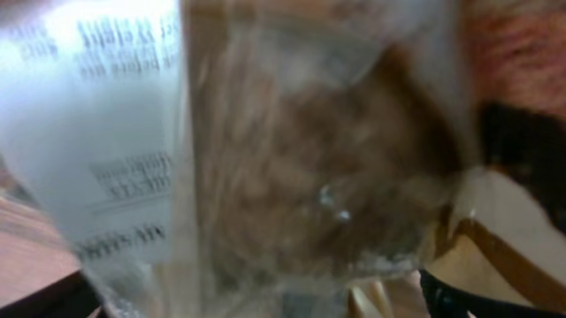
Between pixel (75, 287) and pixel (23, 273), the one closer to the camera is pixel (75, 287).
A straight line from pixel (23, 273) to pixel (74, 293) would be 71 millimetres long.
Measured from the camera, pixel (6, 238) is 103 millimetres away.
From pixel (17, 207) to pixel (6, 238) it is 17 millimetres.
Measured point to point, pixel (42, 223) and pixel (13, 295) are 45 millimetres apart.
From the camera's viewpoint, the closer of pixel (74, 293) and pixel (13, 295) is pixel (74, 293).
